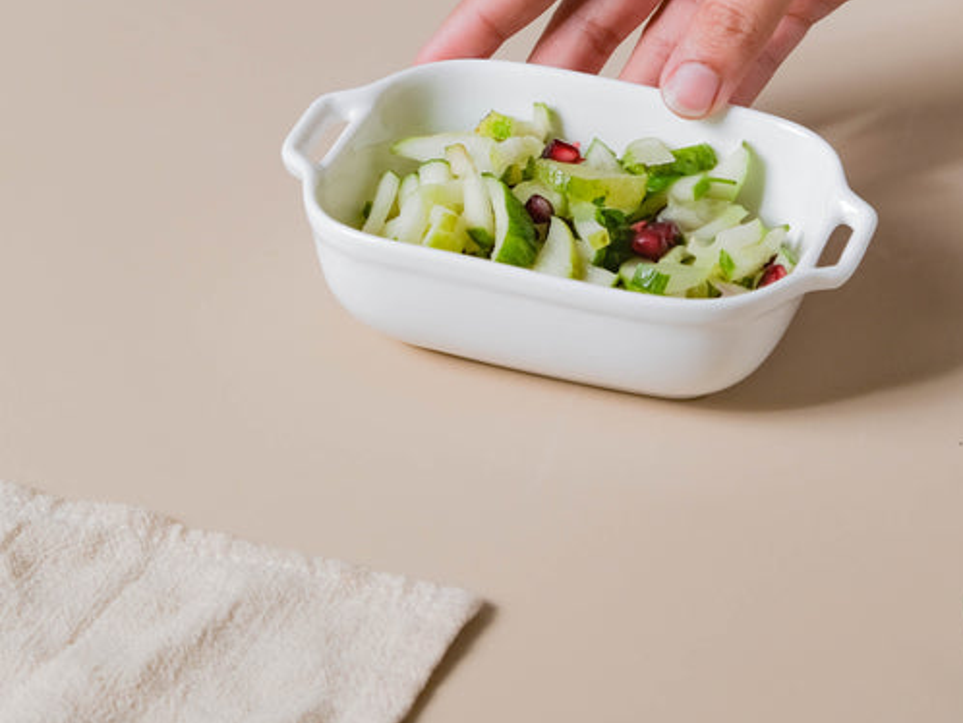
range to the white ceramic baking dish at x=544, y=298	27.3 in
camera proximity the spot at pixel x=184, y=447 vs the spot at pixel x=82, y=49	the spot at pixel x=184, y=447
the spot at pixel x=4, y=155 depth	32.4 in
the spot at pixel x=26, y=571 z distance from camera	26.1 in
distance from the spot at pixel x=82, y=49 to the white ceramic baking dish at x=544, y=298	10.2 in
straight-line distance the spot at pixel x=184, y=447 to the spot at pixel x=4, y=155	6.2 in
